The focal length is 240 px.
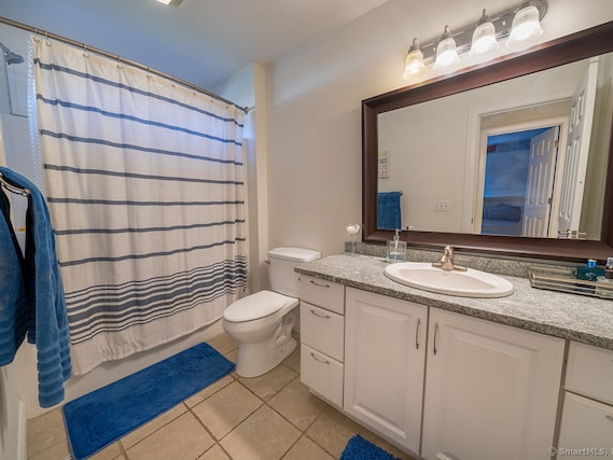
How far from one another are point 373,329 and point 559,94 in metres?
1.27

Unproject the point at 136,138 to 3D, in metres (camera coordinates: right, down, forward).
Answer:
(-1.07, -0.58, 1.57)

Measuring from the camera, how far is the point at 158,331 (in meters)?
1.75

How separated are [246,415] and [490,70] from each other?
84.7 inches

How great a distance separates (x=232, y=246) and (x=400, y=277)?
5.04 feet

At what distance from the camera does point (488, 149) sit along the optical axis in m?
1.13

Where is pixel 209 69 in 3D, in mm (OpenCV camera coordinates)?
(-844, -1417, 2150)

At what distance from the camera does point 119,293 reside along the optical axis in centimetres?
154

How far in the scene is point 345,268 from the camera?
1257 mm

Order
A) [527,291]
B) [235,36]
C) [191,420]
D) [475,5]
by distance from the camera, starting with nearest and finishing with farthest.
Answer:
[527,291] → [475,5] → [191,420] → [235,36]

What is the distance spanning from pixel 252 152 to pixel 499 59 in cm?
177

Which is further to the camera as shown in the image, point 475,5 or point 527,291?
point 475,5

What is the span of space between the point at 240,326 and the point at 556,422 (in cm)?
140

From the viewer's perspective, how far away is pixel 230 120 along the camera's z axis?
6.74 ft

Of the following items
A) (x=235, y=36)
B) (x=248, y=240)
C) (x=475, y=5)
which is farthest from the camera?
(x=248, y=240)

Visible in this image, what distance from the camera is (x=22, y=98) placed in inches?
66.6

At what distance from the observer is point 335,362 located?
1.21m

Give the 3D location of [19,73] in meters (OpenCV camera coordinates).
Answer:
(-1.90, -1.04, 1.68)

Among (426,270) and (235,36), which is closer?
(426,270)

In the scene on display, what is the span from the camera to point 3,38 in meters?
1.63

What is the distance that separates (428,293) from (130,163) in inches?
71.8

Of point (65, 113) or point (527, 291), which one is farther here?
point (65, 113)

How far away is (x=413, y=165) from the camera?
1.37 metres
